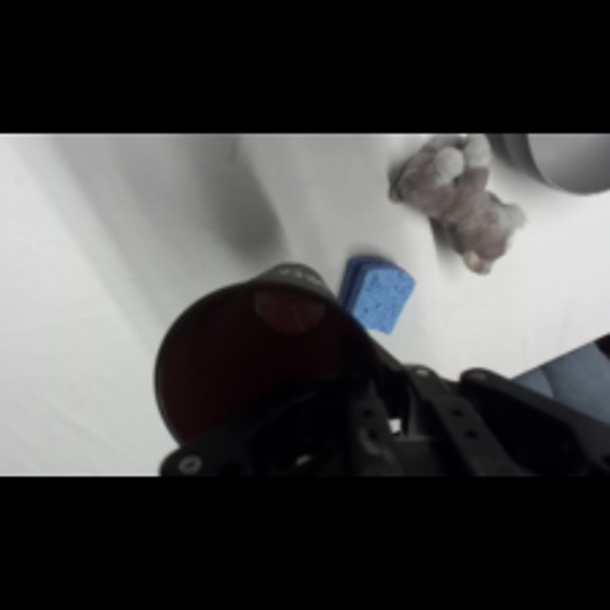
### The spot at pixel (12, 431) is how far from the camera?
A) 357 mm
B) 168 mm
A

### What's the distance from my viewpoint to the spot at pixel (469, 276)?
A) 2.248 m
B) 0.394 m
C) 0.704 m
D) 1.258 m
B

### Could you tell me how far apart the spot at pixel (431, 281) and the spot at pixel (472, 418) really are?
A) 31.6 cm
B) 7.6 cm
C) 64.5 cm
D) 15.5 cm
A

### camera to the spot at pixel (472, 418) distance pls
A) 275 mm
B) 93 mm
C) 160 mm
B

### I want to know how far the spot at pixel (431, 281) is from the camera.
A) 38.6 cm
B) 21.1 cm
A

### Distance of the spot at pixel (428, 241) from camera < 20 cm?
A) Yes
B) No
B

